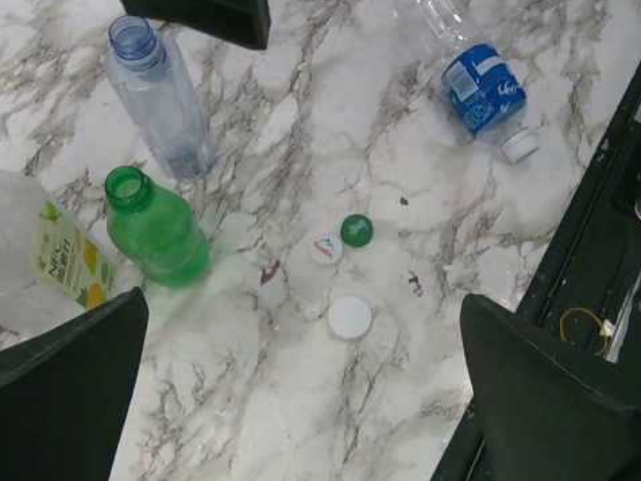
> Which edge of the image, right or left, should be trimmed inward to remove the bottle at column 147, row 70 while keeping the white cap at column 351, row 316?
left
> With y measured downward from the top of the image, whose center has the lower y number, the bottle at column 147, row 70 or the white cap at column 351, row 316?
the bottle
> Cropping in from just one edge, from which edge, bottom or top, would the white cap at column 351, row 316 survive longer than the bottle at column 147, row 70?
top
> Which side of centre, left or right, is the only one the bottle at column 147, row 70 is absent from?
right
